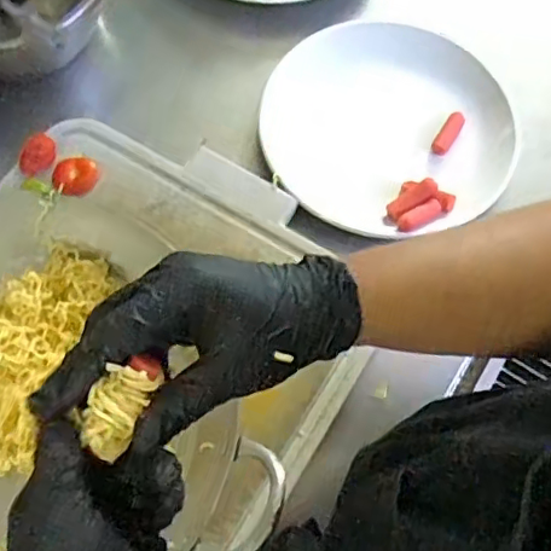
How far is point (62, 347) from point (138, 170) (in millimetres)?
180

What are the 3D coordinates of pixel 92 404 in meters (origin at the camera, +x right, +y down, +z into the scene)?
(-0.081, 0.057, 0.295)

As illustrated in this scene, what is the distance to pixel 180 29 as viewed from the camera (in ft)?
2.347

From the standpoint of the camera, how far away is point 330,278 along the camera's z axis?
0.338 metres

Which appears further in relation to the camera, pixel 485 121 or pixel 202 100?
pixel 202 100

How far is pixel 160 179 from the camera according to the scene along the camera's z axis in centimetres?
59.5

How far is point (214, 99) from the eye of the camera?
0.730 m

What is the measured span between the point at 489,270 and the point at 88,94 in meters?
0.527

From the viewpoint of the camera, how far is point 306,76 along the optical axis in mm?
650

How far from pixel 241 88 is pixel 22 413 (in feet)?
1.352

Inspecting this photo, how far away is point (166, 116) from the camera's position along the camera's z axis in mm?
742

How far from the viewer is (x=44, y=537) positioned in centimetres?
27.9

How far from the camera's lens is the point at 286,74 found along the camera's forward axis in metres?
0.648

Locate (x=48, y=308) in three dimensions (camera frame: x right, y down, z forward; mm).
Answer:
(-171, 25, 505)

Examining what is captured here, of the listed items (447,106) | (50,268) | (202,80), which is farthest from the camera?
(202,80)

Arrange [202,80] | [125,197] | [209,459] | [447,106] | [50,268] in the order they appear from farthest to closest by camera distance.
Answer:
[202,80]
[447,106]
[125,197]
[50,268]
[209,459]

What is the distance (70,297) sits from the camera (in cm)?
51.3

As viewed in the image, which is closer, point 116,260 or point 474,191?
point 116,260

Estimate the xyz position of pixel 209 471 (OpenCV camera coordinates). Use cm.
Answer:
(-4.7, 13.9, 47.5)

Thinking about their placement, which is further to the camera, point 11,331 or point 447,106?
point 447,106

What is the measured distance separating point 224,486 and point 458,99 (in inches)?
16.38

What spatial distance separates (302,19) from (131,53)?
0.607ft

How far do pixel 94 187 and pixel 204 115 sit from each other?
0.617 feet
